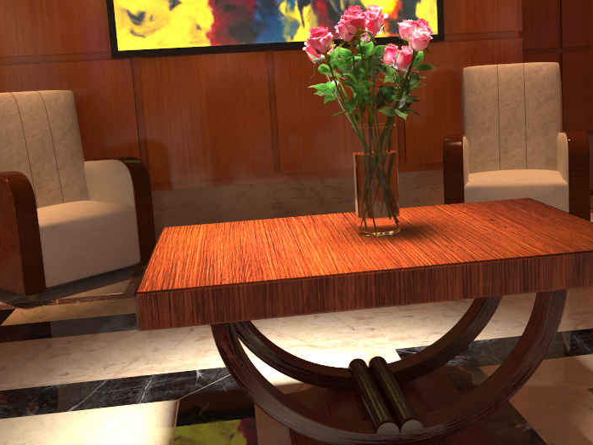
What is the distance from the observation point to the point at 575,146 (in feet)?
12.3

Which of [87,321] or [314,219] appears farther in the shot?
[87,321]

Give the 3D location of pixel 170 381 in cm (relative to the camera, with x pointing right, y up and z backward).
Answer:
(-41, -52, -251)

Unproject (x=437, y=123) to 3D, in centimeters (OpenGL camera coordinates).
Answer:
(89, 62, -471)

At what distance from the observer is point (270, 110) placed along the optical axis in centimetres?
462

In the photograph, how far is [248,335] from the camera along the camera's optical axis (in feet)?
7.10

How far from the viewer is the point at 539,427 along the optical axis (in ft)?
6.60

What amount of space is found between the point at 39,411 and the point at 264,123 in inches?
103

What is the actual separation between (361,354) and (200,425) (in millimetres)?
677

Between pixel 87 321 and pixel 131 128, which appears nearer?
pixel 87 321

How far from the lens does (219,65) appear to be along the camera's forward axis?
14.8 ft

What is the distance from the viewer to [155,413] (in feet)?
7.50

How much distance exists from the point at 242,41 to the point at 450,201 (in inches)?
62.0

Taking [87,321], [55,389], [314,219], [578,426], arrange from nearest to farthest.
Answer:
[578,426]
[314,219]
[55,389]
[87,321]

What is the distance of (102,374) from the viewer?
2.62m

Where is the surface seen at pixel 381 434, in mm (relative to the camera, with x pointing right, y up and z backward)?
(208, -518, -1864)

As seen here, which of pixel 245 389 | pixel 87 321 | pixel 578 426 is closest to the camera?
pixel 245 389

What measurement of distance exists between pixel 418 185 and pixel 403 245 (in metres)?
3.01

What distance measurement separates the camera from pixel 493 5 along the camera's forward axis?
4603 millimetres

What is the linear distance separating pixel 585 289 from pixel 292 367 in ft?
5.17

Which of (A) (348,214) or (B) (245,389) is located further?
(A) (348,214)

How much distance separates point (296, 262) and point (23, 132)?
2.60 meters

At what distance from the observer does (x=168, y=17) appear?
4384 millimetres
